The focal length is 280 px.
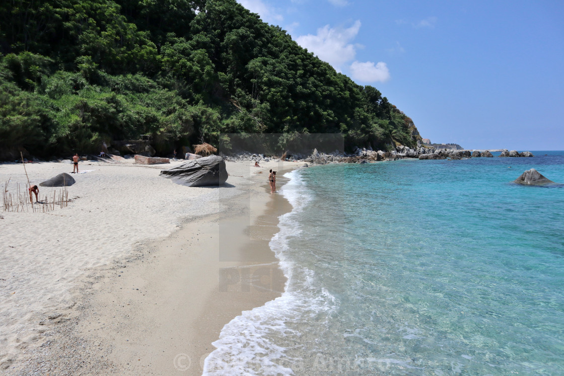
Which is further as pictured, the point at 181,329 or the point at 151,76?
the point at 151,76

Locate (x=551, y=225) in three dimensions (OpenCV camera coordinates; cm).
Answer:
(991, 137, 1030)

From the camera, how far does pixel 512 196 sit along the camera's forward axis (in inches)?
650

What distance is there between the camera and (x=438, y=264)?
22.3 feet

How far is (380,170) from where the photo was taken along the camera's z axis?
111ft

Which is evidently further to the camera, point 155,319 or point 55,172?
point 55,172

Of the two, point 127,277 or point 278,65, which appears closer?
point 127,277

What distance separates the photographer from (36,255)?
5.51 metres

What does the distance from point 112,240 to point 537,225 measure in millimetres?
13876

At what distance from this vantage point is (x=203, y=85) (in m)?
36.9

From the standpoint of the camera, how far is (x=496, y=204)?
14141 mm

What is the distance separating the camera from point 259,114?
3900 cm

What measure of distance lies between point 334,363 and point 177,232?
5.63 m

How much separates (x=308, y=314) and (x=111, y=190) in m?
10.8

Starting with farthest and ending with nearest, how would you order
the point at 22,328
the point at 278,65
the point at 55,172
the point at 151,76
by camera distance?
1. the point at 278,65
2. the point at 151,76
3. the point at 55,172
4. the point at 22,328

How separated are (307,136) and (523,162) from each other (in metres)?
44.8

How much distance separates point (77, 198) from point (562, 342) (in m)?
13.2

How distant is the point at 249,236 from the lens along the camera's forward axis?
8.30 metres

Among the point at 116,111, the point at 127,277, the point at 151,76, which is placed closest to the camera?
the point at 127,277

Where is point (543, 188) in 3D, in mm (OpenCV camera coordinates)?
(17884, 34, 19156)

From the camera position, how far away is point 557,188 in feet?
63.5

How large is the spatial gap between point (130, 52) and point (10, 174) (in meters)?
24.3

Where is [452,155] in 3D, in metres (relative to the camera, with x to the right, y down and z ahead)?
(42.47, -8.16, 69.69)
